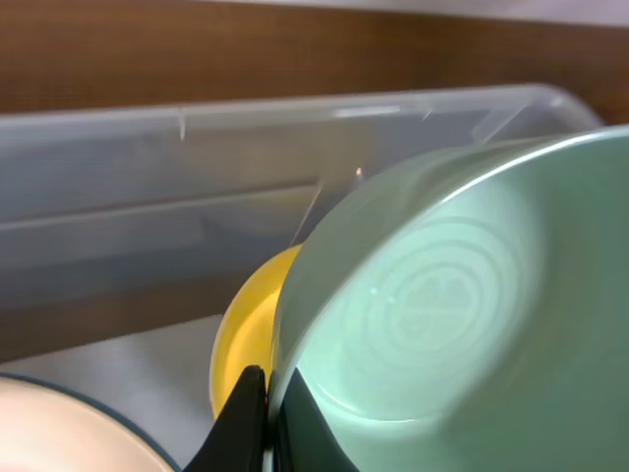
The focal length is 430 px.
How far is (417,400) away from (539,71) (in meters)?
0.36

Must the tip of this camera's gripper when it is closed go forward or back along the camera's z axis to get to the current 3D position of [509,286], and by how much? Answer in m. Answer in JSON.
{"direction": "forward", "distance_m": 0.048}

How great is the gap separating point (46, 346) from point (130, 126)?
5.38 inches

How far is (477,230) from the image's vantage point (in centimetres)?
13.0

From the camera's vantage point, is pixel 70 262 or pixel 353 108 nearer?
pixel 70 262

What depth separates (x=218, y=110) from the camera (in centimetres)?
27.9

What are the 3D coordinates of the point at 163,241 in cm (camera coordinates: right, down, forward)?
(-8.7, 0.3, 23.7)

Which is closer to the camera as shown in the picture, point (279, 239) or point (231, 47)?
point (279, 239)

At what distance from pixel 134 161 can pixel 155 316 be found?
9.5 centimetres

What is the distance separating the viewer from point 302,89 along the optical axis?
30.8cm

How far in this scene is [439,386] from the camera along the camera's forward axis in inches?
5.85

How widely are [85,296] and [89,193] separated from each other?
0.06 metres

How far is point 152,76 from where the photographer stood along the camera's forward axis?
10.72 inches

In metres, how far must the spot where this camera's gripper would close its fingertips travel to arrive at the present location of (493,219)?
0.08

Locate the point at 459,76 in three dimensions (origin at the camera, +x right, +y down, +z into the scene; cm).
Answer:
(11.9, -13.2, 36.3)

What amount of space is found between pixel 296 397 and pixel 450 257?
0.07m

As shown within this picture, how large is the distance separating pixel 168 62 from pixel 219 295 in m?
0.16

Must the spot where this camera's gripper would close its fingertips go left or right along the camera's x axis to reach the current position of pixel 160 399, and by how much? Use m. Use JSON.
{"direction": "left", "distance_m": 0.067}

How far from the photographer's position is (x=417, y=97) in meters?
0.34

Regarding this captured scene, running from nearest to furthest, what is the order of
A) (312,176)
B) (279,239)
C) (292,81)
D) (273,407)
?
(273,407) < (279,239) < (312,176) < (292,81)

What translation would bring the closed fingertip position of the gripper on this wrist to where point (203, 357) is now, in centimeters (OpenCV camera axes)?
(-4.9, 3.0, 12.5)

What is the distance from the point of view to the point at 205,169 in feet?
0.86

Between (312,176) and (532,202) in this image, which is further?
(312,176)

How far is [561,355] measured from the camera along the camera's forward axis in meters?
0.14

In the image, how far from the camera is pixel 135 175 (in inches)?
9.65

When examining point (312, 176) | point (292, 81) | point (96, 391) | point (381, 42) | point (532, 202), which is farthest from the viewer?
point (381, 42)

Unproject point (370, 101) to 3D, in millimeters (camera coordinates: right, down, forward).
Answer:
(41, -101, 323)
